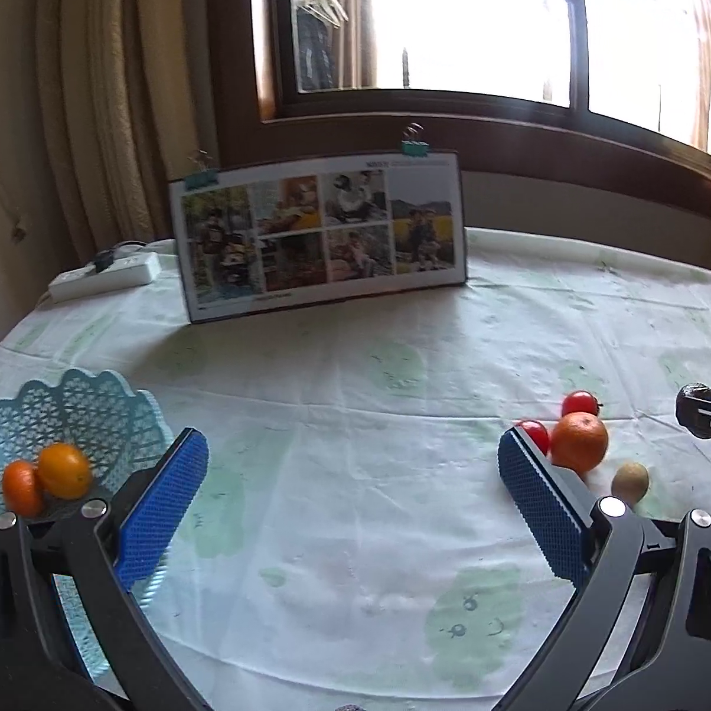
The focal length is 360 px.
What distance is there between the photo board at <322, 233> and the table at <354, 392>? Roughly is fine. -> 16 cm
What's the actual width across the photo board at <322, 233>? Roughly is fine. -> 14 cm
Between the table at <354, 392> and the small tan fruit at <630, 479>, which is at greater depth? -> The table
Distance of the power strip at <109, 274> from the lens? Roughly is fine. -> 41 cm
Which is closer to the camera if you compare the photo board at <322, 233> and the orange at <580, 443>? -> The orange
